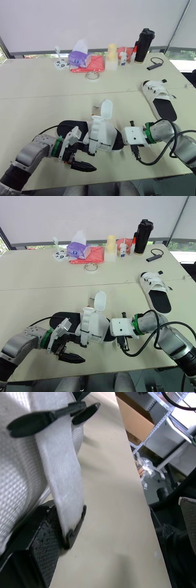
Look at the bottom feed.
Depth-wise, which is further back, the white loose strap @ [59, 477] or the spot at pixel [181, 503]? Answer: the spot at pixel [181, 503]
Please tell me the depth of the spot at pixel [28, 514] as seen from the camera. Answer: 7.1 centimeters
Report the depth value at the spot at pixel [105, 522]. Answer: 11.3 centimeters
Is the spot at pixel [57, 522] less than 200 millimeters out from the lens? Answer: yep
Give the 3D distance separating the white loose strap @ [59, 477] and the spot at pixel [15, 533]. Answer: 2.7 centimeters
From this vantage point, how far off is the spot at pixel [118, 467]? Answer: 17.5 centimeters
